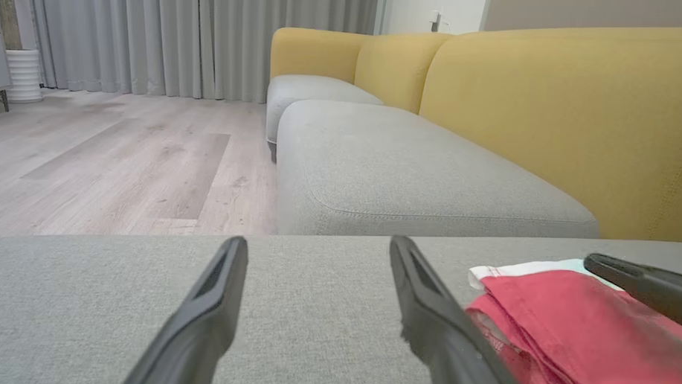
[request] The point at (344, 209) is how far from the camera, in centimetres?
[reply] I'd estimate 57.3 centimetres.
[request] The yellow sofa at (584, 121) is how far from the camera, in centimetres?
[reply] I'd estimate 79.0 centimetres.
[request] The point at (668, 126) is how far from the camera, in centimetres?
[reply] I'd estimate 63.2 centimetres.
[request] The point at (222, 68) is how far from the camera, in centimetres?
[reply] I'd estimate 336.5 centimetres.
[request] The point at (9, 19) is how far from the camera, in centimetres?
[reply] I'd estimate 234.2 centimetres.
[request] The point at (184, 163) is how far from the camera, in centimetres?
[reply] I'd estimate 166.2 centimetres.
